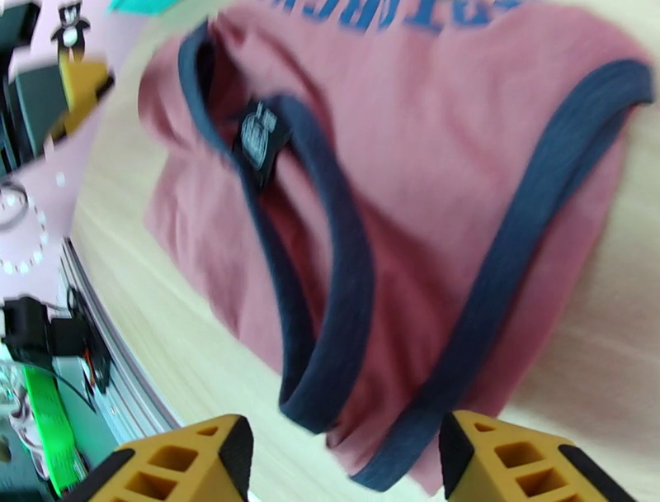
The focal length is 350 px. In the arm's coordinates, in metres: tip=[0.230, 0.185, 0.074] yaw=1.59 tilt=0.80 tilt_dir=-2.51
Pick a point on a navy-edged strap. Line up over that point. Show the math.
Navy-edged strap: pixel (324, 365)
Going straight down, the gripper lands at: (391, 407)
Offset right in the image ≈ -0.014 m
Offset up in the image ≈ 0.018 m
Image right, in the arm's axes = (cos(yaw), sin(yaw)) = (cos(1.59), sin(1.59)) = (-0.019, 1.000)
Image up, in the arm's axes = (-sin(yaw), cos(yaw)) = (-1.000, -0.019)
Move = offset right · image right + offset up · image up = -0.014 · (-0.019, 1.000) + 0.018 · (-1.000, -0.019) = (-0.018, -0.014) m
New position = tip + move = (0.230, 0.185) + (-0.018, -0.014) = (0.212, 0.171) m
Length of the move = √((-0.018)² + (-0.014)²) = 0.023 m
Lined up to begin with (within 0.02 m)? 0.023 ≥ 0.02, so no
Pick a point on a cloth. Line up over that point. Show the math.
Cloth: pixel (408, 255)
Going straight down, the gripper lands at: (391, 407)
Offset right in the image ≈ 0.000 m
Offset up in the image ≈ 0.057 m
Image right, in the arm's axes = (cos(yaw), sin(yaw)) = (cos(1.59), sin(1.59)) = (-0.019, 1.000)
Image up, in the arm's axes = (-sin(yaw), cos(yaw)) = (-1.000, -0.019)
Move = offset right · image right + offset up · image up = 0.000 · (-0.019, 1.000) + 0.057 · (-1.000, -0.019) = (-0.057, -0.001) m
New position = tip + move = (0.230, 0.185) + (-0.057, -0.001) = (0.173, 0.184) m
Length of the move = √((-0.057)² + (-0.001)²) = 0.057 m
Lined up to begin with (within 0.02 m)? 0.057 ≥ 0.02, so no
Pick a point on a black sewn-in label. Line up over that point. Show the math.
Black sewn-in label: pixel (264, 133)
Going straight down, the gripper lands at: (391, 407)
Offset right in the image ≈ -0.070 m
Offset up in the image ≈ 0.127 m
Image right, in the arm's axes = (cos(yaw), sin(yaw)) = (cos(1.59), sin(1.59)) = (-0.019, 1.000)
Image up, in the arm's axes = (-sin(yaw), cos(yaw)) = (-1.000, -0.019)
Move = offset right · image right + offset up · image up = -0.070 · (-0.019, 1.000) + 0.127 · (-1.000, -0.019) = (-0.126, -0.072) m
New position = tip + move = (0.230, 0.185) + (-0.126, -0.072) = (0.104, 0.113) m
Length of the move = √((-0.126)² + (-0.072)²) = 0.145 m
Lined up to begin with (within 0.02 m)? 0.145 ≥ 0.02, so no
